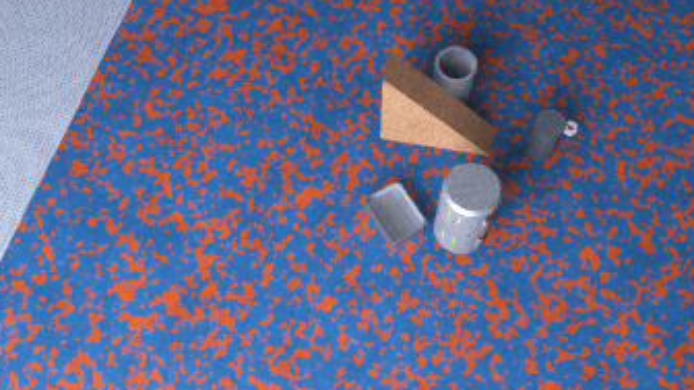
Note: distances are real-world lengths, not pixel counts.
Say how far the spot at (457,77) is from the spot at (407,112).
121 mm

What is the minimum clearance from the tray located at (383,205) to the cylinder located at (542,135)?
163 mm

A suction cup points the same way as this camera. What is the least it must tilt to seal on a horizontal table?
25 degrees

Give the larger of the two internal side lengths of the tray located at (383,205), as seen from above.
66 mm

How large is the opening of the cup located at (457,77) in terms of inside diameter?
43 mm

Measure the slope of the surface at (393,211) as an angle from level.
0 degrees

